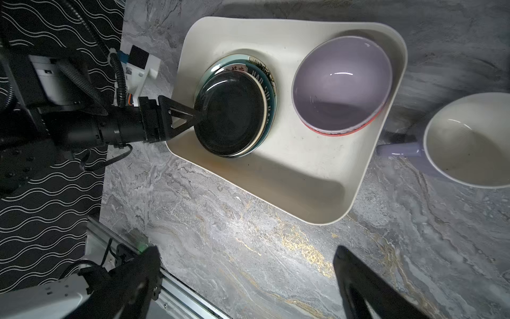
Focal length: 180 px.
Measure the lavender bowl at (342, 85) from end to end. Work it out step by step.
Physical size: about 11.5 cm
Edge pixels: (311, 51), (372, 118)
Size in pixels = sqrt((372 - 311)^2 + (118 - 51)^2) = 91 px
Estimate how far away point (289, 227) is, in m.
0.336
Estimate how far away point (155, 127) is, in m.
0.280
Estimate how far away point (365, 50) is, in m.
0.218
